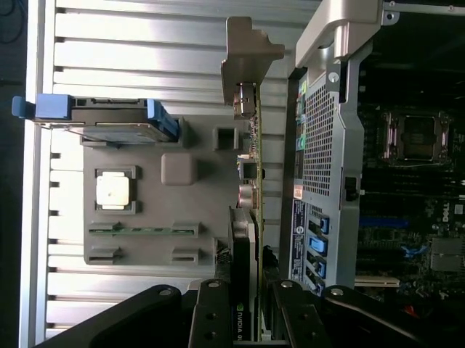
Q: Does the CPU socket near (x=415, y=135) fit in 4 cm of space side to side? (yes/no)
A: no
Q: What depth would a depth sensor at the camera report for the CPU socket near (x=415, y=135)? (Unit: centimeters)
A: 38.4
